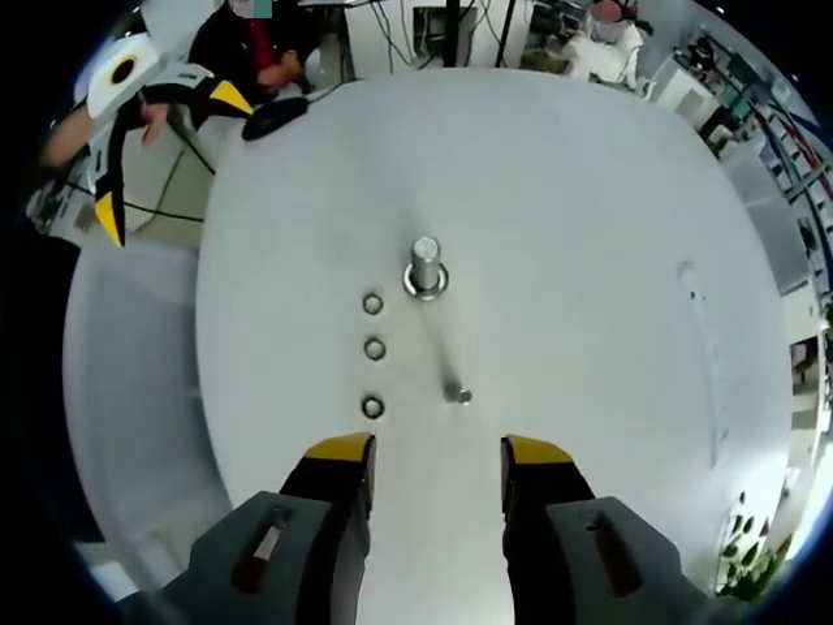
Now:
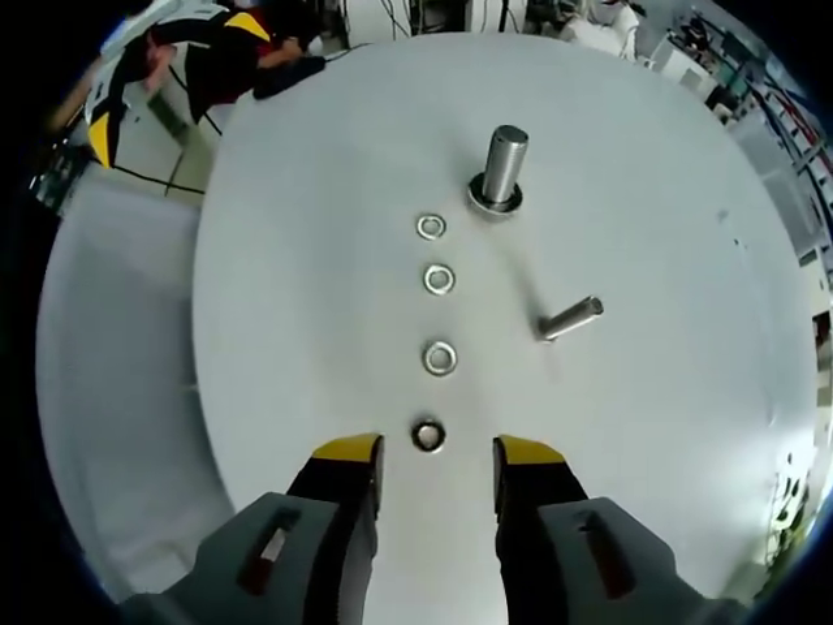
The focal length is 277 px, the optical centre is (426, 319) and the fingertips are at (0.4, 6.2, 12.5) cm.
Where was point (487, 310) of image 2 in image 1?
[410, 376]
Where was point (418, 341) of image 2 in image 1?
[358, 394]
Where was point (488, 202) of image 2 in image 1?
[418, 289]
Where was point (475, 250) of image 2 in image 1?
[406, 326]
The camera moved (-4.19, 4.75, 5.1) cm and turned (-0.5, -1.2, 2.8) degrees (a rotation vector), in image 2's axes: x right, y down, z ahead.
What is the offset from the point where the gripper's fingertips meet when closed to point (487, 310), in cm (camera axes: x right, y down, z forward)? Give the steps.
Match in image 1: (410, 376)
Lens distortion: small
Without the rotation = (410, 376) rotated by (0.5, 1.2, -2.8) degrees = (419, 374)
Parallax in x = 419 - 487 = -68 px
Pixels from centre = 419 - 426 = -7 px
Depth = (focal length × move right - pixels from centre × move ahead) / parallax = (277 × (-4.19) - (-7) × 5.1) / (-68) = (-1160.63 - (-35.7)) / (-68) = -1124.93 / (-68) = 16.5 cm
Right of the camera = (x - centre x) × depth / focal length = (487 - 426) × 16.5 / 277 = 3.6 cm
Down from the camera = (y - centre y) × depth / focal length = (310 - 319) × 16.5 / 277 = -0.5 cm
Offset = (right, down, depth) - fingertips = (3.6, -0.5, 16.5) - (0.4, 6.2, 12.5) = (3.2, -6.7, 4.0) cm
Would closing now pinch that exact spot? no
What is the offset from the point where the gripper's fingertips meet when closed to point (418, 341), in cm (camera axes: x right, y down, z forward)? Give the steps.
Match in image 1: (358, 394)
Lens distortion: too large to triangulate
Depth by eye ≈ 15.8 cm
Right of the camera = (x - centre x) × depth / focal length = (418 - 426) × 15.8 / 277 = -0.5 cm
Down from the camera = (y - centre y) × depth / focal length = (341 - 319) × 15.8 / 277 = 1.3 cm
Offset = (right, down, depth) - fingertips = (-0.5, 1.3, 15.8) - (0.4, 6.2, 12.5) = (-0.9, -4.9, 3.3) cm
Would closing now pinch that exact spot? no
